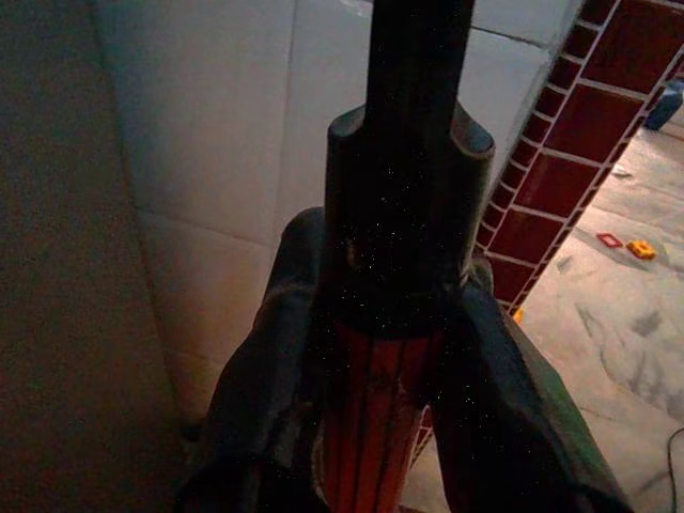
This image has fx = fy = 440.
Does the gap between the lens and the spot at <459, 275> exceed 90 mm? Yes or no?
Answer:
no
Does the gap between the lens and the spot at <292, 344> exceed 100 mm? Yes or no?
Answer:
no
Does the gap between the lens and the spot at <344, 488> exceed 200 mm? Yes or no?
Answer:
no
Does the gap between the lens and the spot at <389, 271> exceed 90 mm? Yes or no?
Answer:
no
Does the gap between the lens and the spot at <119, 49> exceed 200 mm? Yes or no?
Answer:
yes
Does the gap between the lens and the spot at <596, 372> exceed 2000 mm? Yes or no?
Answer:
no
